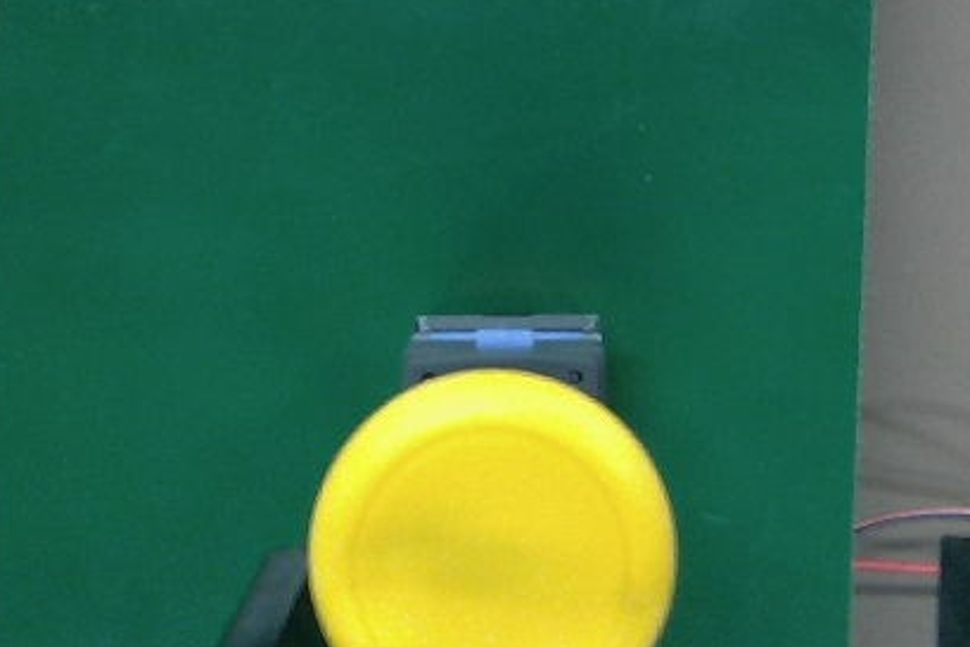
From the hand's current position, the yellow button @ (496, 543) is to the left.
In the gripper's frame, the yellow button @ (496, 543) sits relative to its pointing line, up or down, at 2 centimeters up.
